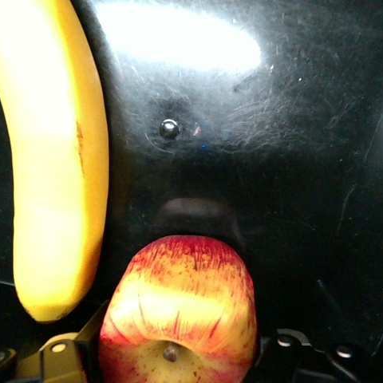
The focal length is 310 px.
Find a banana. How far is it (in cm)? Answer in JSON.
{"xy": [51, 159], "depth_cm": 12.3}
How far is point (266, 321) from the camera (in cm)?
12.9
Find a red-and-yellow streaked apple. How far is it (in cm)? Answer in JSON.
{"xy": [178, 311], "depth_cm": 10.8}
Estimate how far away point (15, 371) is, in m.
0.104
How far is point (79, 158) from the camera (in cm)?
12.5
